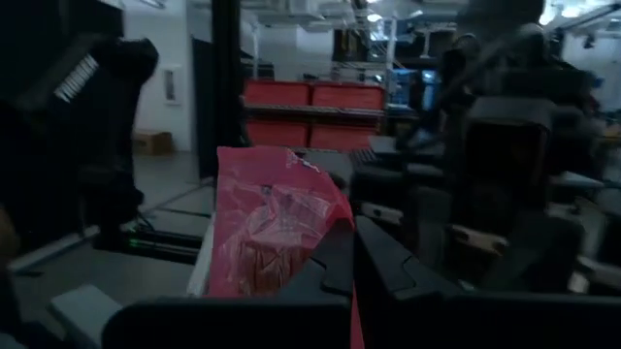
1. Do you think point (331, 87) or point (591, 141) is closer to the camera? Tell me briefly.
Looks like point (591, 141).
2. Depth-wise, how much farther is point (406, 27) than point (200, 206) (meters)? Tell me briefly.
By about 1.54 m.
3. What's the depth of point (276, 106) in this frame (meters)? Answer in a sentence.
It's about 2.57 m away.
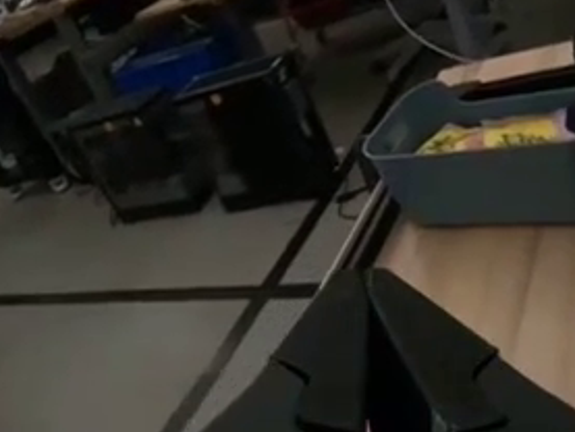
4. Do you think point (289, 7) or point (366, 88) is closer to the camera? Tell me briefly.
Looks like point (366, 88).
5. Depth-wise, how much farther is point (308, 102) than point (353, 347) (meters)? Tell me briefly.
By about 2.49 m.
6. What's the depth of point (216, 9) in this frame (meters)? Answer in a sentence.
It's about 3.44 m away.
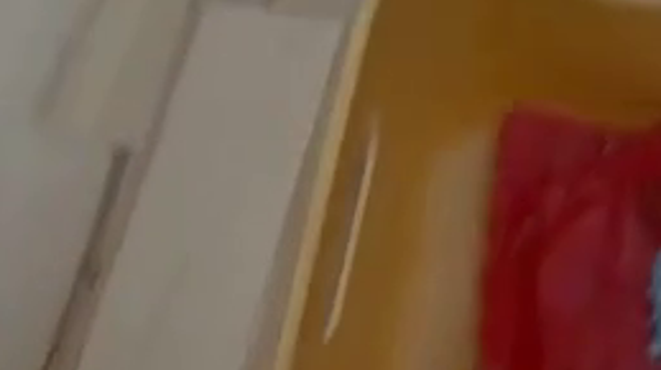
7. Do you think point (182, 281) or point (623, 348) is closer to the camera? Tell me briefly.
Looks like point (623, 348).
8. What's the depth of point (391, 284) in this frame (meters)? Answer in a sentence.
It's about 0.21 m away.
